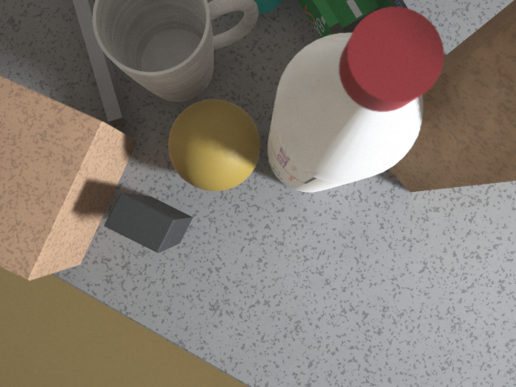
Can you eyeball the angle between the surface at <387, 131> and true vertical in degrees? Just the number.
28
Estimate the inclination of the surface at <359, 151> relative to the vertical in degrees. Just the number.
28
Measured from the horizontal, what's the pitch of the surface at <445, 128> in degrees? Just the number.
90
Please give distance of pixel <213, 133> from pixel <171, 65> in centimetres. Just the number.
10
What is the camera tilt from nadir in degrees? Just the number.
2
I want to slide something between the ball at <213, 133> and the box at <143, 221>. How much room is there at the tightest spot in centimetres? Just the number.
2
